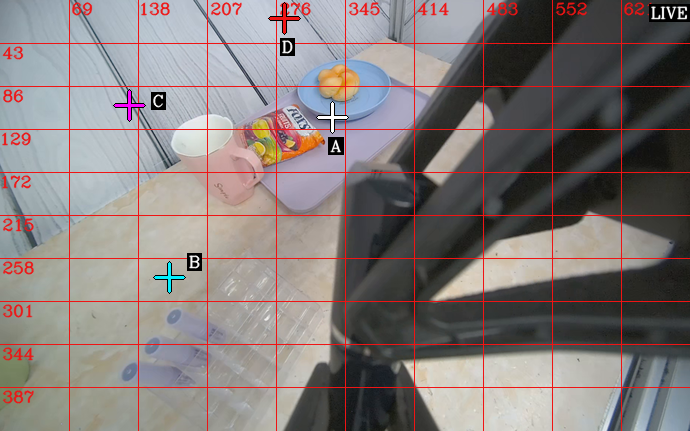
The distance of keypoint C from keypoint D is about 331 mm.
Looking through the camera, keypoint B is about 348 mm away.
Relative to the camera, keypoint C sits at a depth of 419 mm.
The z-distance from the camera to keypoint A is 485 mm.
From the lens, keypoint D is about 537 mm away.
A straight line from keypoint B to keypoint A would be 362 mm long.
